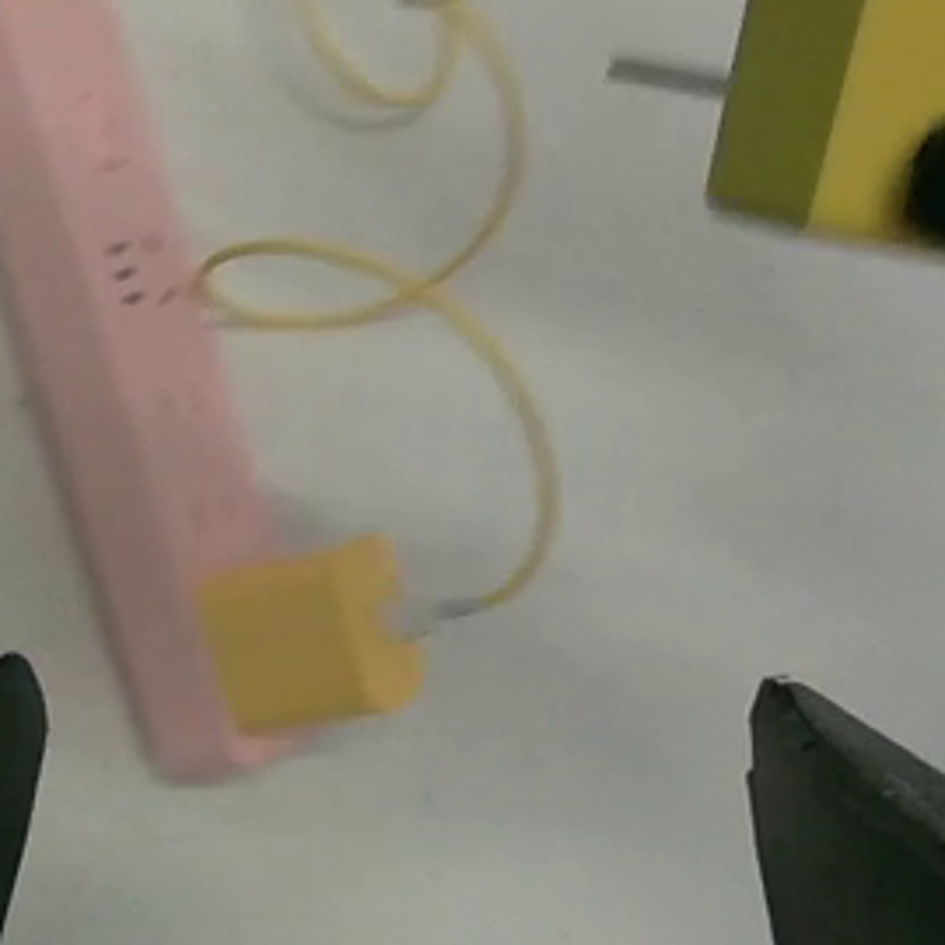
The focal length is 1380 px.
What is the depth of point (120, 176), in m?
0.342
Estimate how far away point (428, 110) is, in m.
0.452
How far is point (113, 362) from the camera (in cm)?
33.3
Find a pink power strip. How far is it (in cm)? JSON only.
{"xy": [26, 61], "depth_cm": 32.7}
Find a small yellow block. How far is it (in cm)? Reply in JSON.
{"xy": [299, 628], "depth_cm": 31.9}
